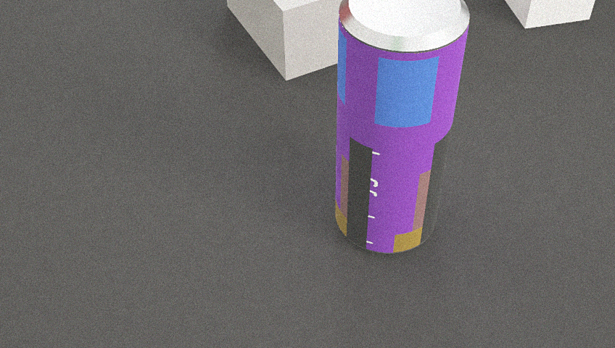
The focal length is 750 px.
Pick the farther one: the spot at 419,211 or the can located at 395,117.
The spot at 419,211.
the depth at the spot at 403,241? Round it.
37 cm.
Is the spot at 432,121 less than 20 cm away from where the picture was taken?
No.
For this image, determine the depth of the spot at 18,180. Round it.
42 cm.
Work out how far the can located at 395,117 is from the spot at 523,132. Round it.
16 cm.
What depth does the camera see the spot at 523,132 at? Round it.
45 cm.
